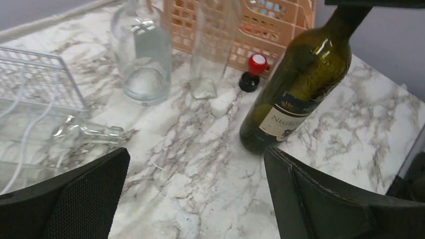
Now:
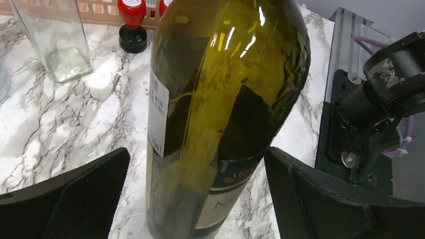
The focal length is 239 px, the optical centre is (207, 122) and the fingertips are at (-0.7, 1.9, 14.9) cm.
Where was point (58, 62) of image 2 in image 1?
[198, 86]
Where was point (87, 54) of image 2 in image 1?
[217, 84]
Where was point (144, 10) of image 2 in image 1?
[264, 66]
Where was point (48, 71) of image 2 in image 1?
[191, 89]
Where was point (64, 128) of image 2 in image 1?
[191, 128]
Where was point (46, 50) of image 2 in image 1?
[198, 78]
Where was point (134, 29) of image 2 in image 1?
[253, 76]
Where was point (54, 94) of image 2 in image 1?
[190, 105]
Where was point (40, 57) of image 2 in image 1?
[192, 80]
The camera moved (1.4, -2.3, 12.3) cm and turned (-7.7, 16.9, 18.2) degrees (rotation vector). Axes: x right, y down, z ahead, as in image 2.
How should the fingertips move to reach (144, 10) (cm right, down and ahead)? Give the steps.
Same point in image 1: (264, 66)
Lens distortion: small, but the parallax is too slight for a reliable depth
Depth by eye ≈ 30.9 cm
Right of the camera ≈ -8.3 cm
Down from the camera ≈ -14.7 cm
Offset = (right, down, depth) − fingertips = (-8.3, -14.7, 30.9) − (-0.7, 1.9, 14.9) = (-7.6, -16.6, 16.0) cm
Between the fingers? no
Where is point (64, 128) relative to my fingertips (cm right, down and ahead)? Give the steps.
Same point in image 1: (191, 128)
Lens distortion: small
Corrected for the turn = (191, 128) rotated by (7.7, -16.9, -18.2) degrees = (115, 112)
Disparity in x = 115 − 64 = 51 px
Pixels from centre = 115 − 207 = -92 px
Depth = (focal length × move right − pixels from centre × move ahead) / disparity = (239 × 1.4 − (-92) × 12.3) / 51 = (334.6 − (-1131.6)) / 51 = 1466.2 / 51 = 28.7 cm
Right of the camera ≈ -17.4 cm
Down from the camera ≈ 0.7 cm
Offset = (right, down, depth) − fingertips = (-17.4, 0.7, 28.7) − (-0.7, 1.9, 14.9) = (-16.7, -1.2, 13.8) cm
Between the fingers? no
